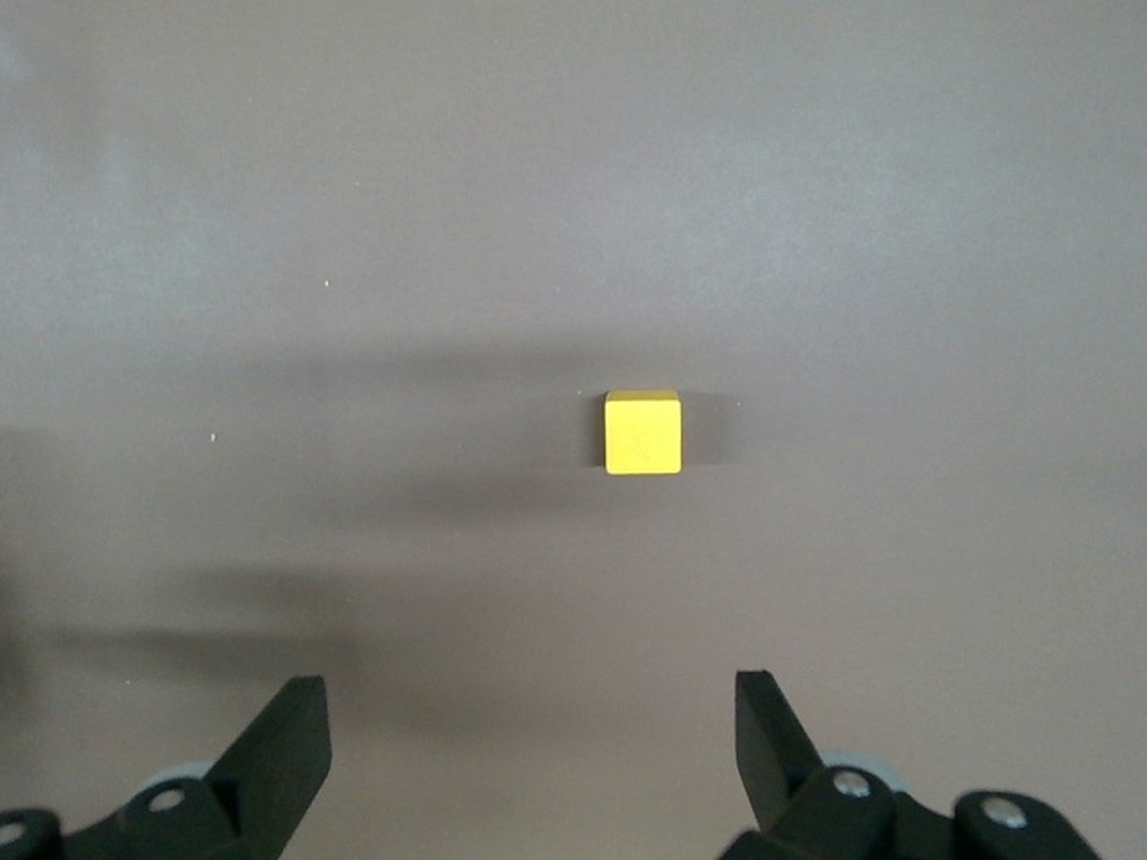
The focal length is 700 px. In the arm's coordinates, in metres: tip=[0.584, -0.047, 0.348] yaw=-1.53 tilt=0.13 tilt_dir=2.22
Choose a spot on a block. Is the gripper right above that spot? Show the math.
Block: at (644, 434)
Spot straight below the gripper: (605, 434)
Error right in the image ≈ 0.026 m
Error up in the image ≈ 0.000 m
Image right, in the arm's axes = (cos(yaw), sin(yaw)) = (cos(-1.53), sin(-1.53)) = (0.041, -0.999)
Image up, in the arm's axes = (-sin(yaw), cos(yaw)) = (0.999, 0.041)
Move = error right × image right + error up × image up = 0.026 × (0.041, -0.999) + 0.000 × (0.999, 0.041) = (0.001, -0.026) m
Goal = tip + move = (0.584, -0.047) + (0.001, -0.026) = (0.585, -0.073) m
Length of the move = √(0.001² + (-0.026)²) = 0.026 m
Lined up (within 0.02 m)? 0.026 ≥ 0.02, so no
